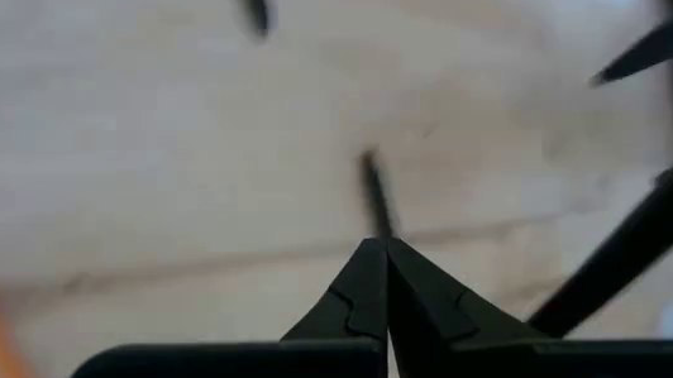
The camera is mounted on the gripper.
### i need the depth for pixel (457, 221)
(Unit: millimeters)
Looks like 259mm.

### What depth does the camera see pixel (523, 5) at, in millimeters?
It's 325mm away.

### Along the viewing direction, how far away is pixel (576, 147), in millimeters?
Roughly 348mm.

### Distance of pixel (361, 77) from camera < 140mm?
no

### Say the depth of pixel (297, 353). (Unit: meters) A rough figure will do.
0.04m.

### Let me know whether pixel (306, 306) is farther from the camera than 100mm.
yes

